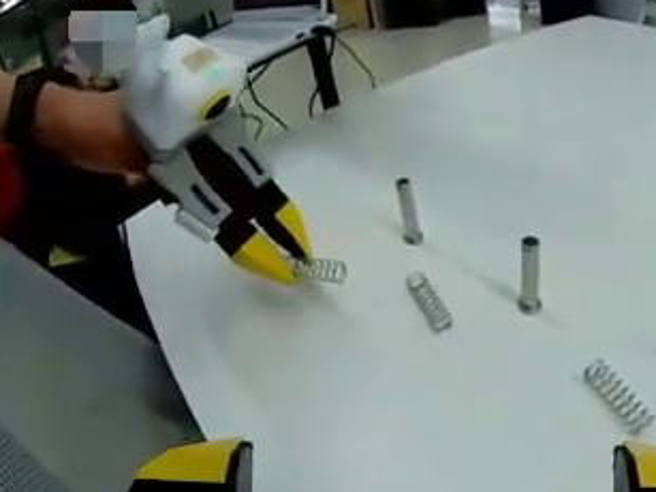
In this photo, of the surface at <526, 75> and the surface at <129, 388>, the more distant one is the surface at <526, 75>.
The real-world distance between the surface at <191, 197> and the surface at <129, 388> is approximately 15.2 cm.
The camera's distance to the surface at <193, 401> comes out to 31.1 cm.
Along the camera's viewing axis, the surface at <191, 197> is 29.7 cm out.
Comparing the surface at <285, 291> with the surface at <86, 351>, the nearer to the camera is the surface at <86, 351>.
